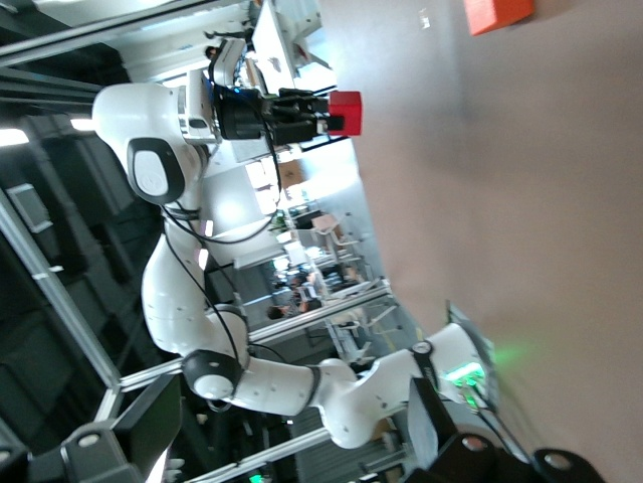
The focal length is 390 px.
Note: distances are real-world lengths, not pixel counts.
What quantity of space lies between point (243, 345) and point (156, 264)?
0.23 metres

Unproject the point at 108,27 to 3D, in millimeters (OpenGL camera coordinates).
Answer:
(-632, 629, -1125)

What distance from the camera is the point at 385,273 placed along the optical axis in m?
1.57

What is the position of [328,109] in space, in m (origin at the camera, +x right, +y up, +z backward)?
(0.005, 0.183, -0.531)

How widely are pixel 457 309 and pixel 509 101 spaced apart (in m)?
0.56

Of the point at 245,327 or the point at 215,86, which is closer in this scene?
the point at 215,86

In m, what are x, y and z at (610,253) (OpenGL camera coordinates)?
(0.330, -0.011, -0.445)

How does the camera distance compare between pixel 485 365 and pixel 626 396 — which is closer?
pixel 626 396

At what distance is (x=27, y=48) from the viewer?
1.10 meters

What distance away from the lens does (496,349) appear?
816 mm

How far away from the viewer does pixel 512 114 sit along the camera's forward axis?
527mm

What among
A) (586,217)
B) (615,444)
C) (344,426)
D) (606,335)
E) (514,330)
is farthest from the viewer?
(344,426)

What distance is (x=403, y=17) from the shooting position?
72.8cm

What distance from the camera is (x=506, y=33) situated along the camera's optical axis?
488 millimetres

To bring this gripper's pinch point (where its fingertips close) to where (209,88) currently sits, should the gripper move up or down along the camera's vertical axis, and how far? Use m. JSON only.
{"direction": "up", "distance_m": 0.253}

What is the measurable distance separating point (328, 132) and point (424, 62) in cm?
30.1

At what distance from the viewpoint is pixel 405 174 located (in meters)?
0.99

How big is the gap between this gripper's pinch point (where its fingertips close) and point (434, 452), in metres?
0.07

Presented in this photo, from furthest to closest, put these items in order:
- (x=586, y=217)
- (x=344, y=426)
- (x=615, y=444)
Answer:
(x=344, y=426)
(x=615, y=444)
(x=586, y=217)

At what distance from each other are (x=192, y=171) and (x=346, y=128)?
216mm

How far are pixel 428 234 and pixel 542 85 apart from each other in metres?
0.54

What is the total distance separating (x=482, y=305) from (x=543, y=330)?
0.601ft

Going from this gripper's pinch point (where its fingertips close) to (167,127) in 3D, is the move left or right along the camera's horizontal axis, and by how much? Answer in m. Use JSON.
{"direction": "left", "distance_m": 0.184}

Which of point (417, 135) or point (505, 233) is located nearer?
point (505, 233)

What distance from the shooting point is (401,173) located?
1.01 meters

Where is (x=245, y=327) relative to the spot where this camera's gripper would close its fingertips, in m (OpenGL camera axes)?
(-0.139, -0.101, -0.578)

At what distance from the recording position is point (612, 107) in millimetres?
383
